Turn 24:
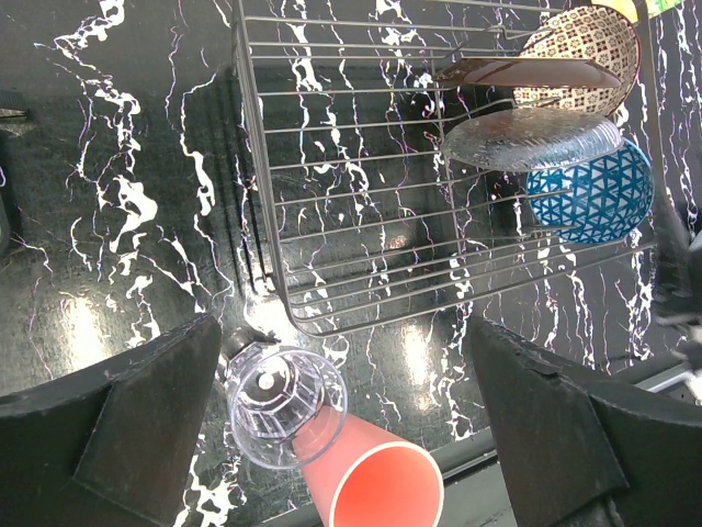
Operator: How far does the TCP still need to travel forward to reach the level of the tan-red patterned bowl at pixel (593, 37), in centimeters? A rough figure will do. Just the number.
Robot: 35
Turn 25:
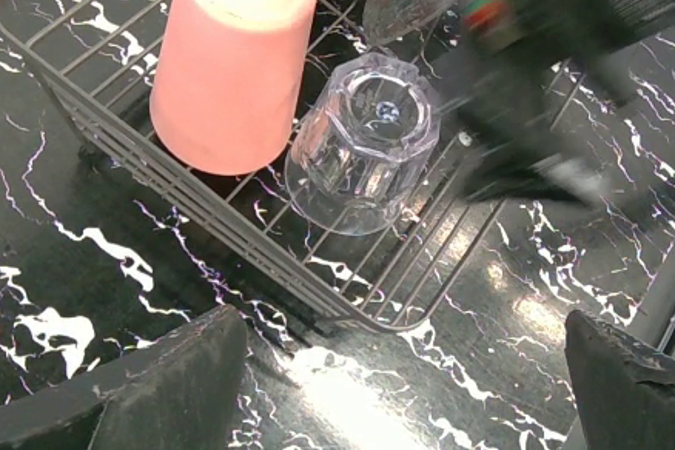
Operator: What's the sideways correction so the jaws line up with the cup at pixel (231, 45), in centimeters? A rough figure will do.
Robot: left 9
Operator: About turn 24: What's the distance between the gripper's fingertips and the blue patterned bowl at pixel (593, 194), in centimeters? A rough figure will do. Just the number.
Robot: 42
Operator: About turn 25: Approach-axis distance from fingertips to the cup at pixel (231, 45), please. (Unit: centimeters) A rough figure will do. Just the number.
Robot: 17
